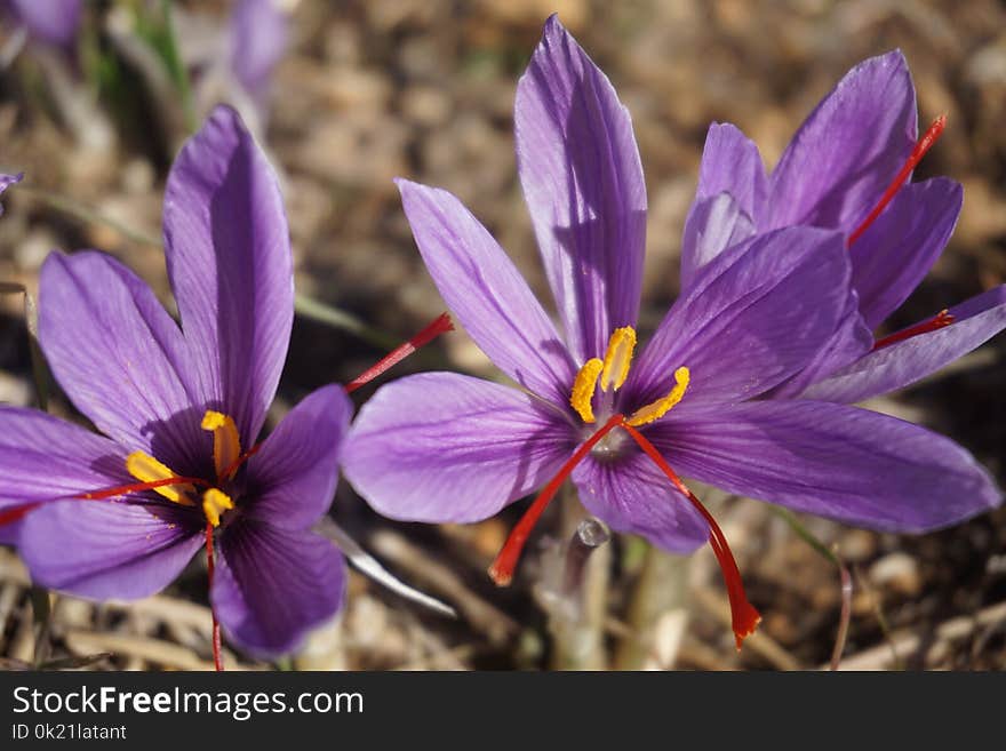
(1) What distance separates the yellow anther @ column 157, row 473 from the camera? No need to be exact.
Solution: 157 mm.
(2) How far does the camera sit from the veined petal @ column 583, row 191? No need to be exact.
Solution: 167 mm.
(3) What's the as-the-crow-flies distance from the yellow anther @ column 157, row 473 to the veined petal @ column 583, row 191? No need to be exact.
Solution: 51 mm.
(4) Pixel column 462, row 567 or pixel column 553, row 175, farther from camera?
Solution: Pixel column 462, row 567.
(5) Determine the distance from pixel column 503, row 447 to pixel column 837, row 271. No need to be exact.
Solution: 36 mm.
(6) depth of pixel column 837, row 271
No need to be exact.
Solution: 149 mm.
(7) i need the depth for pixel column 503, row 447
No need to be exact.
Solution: 159 mm.
